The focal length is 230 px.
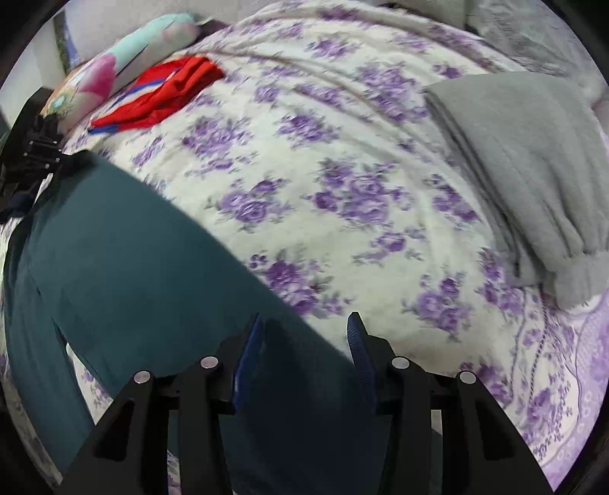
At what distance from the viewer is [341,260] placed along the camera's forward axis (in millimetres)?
165

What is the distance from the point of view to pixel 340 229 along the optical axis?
0.175 m

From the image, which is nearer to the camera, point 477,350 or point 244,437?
point 244,437

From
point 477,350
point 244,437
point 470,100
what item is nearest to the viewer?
point 244,437

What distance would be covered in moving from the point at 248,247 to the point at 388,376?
4.99 inches

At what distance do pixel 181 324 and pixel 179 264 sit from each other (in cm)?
3.9

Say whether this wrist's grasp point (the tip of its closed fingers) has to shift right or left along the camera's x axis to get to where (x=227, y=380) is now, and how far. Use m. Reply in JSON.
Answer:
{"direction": "left", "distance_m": 0.028}

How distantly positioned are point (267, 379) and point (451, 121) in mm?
293

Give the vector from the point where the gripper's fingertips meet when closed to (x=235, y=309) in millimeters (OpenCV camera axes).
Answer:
(-43, -7, 4)

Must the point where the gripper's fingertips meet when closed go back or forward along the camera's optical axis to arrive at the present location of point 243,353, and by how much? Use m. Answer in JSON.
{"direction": "back", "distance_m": 0.045}

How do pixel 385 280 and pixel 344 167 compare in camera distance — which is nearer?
pixel 385 280

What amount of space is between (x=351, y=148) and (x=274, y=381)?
20.3 cm

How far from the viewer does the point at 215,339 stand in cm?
12.5

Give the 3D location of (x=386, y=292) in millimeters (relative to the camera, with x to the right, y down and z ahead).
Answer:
(56, 23, 156)

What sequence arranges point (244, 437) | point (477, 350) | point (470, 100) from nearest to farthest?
point (244, 437), point (477, 350), point (470, 100)

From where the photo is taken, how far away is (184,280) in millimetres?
136

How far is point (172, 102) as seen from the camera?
9.37 inches

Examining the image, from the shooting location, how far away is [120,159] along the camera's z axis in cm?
21.3

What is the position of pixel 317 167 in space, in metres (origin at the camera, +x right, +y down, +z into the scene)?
(0.010, -0.081, 0.196)

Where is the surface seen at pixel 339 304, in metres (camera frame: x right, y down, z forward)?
(0.022, 0.030, 0.152)

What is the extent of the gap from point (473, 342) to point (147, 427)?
19.8 centimetres

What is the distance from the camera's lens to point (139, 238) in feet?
0.471

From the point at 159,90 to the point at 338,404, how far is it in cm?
44.1

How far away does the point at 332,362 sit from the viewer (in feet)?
0.404

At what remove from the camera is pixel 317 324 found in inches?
5.75

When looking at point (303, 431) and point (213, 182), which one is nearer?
point (303, 431)

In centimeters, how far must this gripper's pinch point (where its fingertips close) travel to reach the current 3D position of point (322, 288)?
3.4
